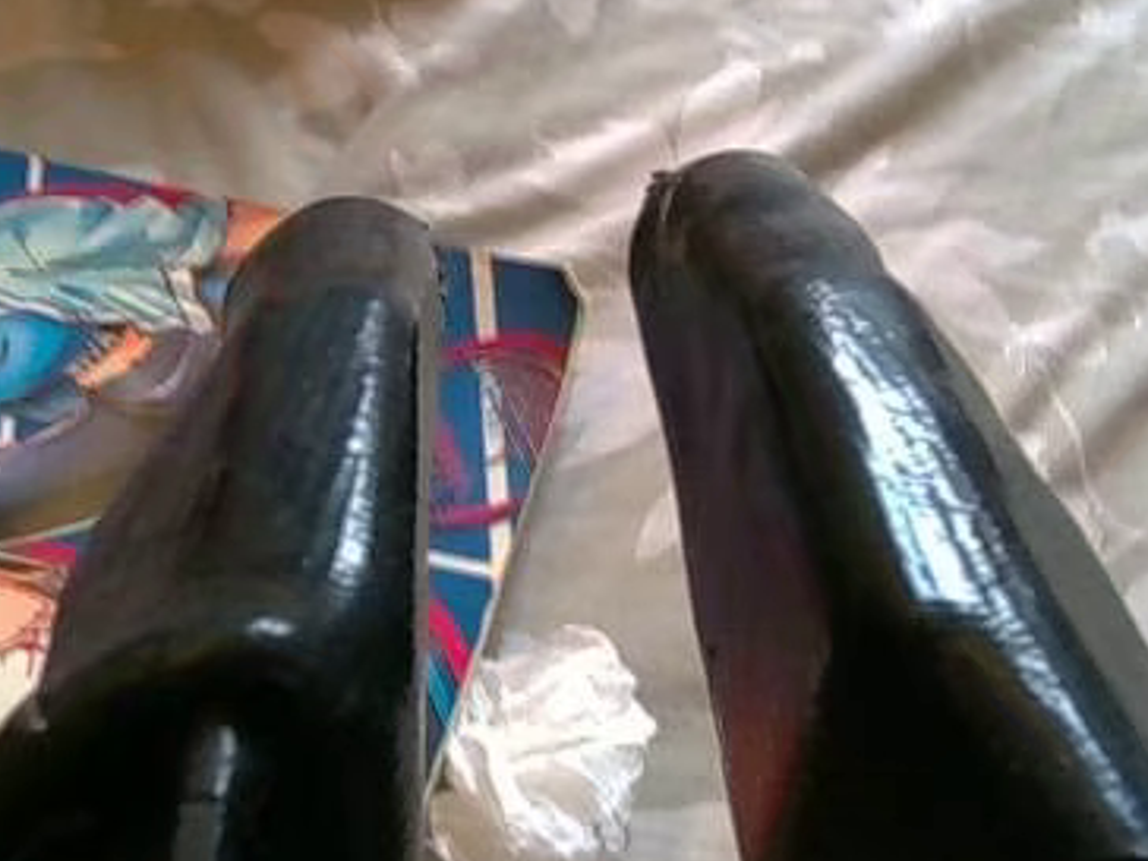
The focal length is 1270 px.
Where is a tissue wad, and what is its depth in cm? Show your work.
Location: (531, 780)
Opposite edges: (443, 742), (631, 805)
Apparent span = sqrt((631 - 443)^2 + (805 - 742)^2) = 198 px
Physical span: about 3.9 cm
Distance = focal length * physical span / apparent span = 1270 * 3.9 / 198 = 25.0 cm
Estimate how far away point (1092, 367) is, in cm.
33.1
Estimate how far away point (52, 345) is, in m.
0.299
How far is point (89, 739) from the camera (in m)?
0.071
